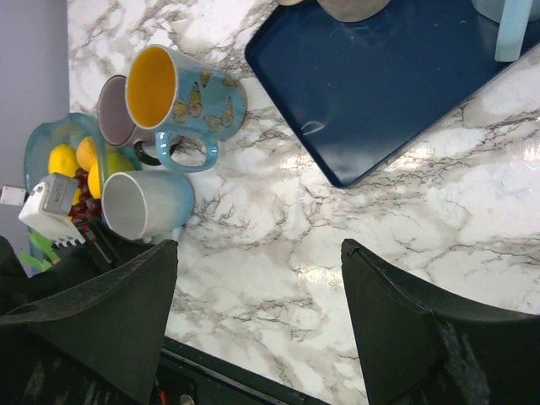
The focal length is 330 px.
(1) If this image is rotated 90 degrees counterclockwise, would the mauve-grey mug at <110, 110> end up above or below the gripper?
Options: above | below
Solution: below
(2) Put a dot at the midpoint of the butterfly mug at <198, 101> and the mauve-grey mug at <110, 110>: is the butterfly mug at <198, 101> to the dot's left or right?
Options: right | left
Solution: right
